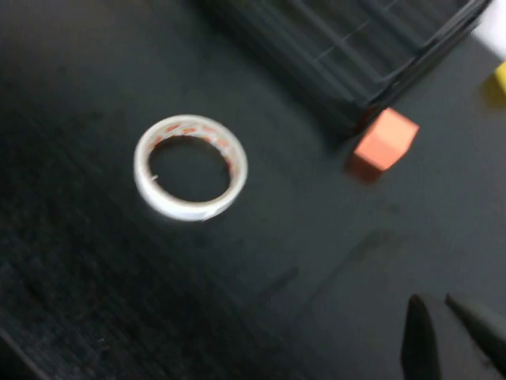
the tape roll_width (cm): 9
